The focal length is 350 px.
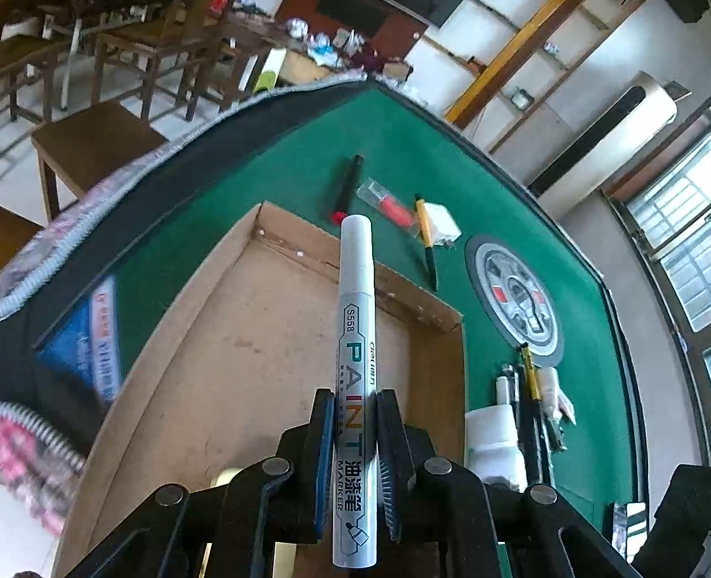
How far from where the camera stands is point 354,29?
6.546 ft

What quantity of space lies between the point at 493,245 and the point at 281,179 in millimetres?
343

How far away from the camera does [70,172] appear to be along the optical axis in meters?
0.502

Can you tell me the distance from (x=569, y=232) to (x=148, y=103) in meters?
2.459

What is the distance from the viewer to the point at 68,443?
12.2cm

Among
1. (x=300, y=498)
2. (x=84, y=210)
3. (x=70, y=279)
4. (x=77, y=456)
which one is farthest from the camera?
(x=84, y=210)

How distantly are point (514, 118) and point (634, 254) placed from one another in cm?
122.5

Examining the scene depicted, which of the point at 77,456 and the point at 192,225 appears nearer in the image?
the point at 77,456

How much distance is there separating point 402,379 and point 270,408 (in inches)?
4.53

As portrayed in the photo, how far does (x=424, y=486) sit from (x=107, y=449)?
144mm

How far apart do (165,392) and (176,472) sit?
4.7cm

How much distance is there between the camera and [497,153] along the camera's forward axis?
2.247 metres

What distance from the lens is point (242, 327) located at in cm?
22.5

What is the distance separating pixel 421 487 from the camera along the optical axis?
0.071 meters

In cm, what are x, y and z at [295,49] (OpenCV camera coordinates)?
(-37.4, -154.4, 182.0)

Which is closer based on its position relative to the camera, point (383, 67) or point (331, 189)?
point (331, 189)

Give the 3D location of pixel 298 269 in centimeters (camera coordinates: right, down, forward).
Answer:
(-4.6, -1.7, 28.2)

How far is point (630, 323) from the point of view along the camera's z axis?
4.245 feet

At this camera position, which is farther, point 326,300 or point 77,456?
point 326,300

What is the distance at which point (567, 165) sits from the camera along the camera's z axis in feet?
6.003

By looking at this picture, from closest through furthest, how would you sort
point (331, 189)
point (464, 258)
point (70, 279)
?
1. point (70, 279)
2. point (331, 189)
3. point (464, 258)

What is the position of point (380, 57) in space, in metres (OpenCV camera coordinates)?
(0.178, -1.627, 2.046)

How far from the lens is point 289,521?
2.37 inches
